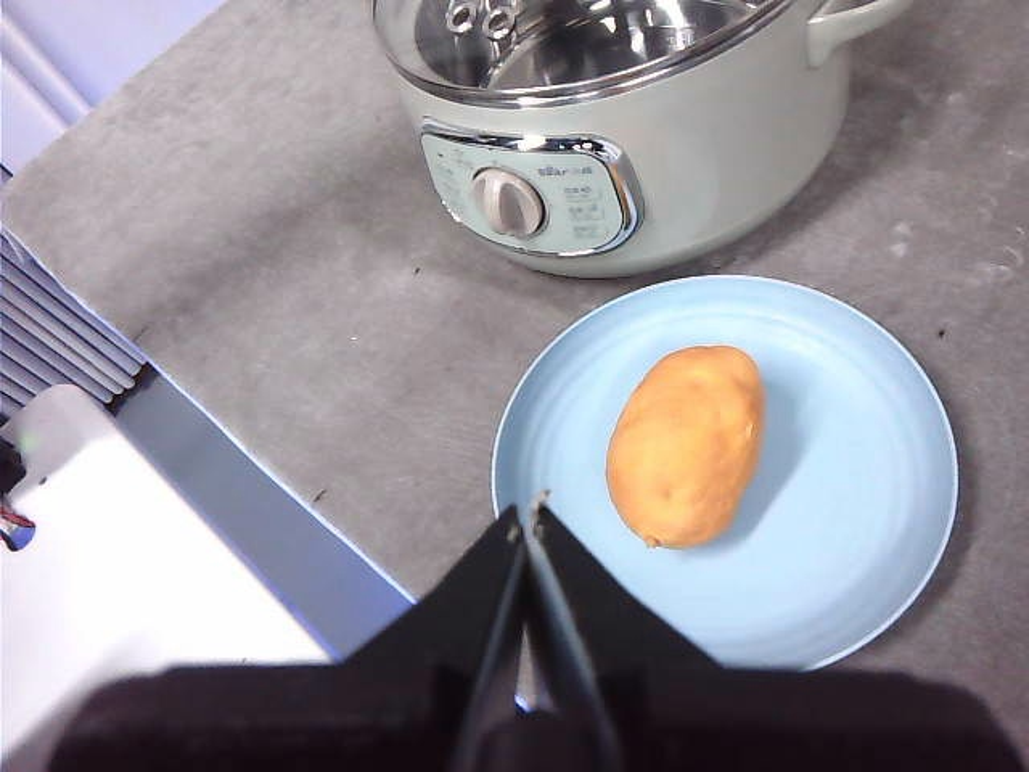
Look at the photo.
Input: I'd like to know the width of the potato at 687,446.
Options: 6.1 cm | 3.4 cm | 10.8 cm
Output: 6.1 cm
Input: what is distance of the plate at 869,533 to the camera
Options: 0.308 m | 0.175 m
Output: 0.308 m
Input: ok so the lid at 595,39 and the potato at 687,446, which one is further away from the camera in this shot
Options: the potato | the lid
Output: the lid
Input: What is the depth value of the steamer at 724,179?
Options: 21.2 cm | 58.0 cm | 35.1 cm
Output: 35.1 cm
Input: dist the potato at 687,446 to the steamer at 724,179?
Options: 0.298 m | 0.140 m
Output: 0.140 m
